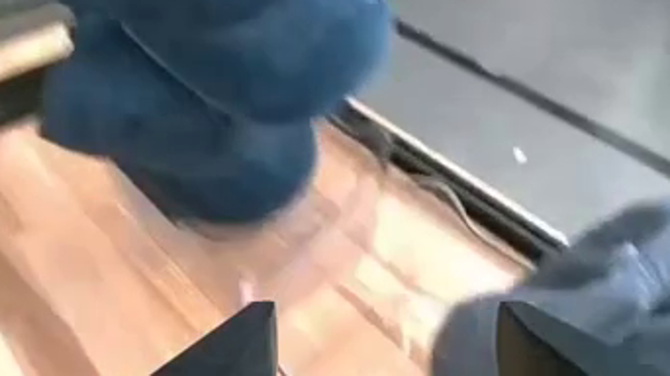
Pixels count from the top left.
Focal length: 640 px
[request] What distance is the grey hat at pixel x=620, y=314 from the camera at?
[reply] Somewhere near 23.7 cm.
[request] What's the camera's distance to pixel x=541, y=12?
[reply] Close to 275.6 cm.
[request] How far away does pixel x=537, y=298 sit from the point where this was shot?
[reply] I'd estimate 24.9 cm.
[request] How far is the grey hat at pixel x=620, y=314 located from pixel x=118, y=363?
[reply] Looks like 35.9 cm.
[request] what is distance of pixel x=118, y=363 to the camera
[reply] That's 46.2 cm.
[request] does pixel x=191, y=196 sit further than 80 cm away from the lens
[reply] No.
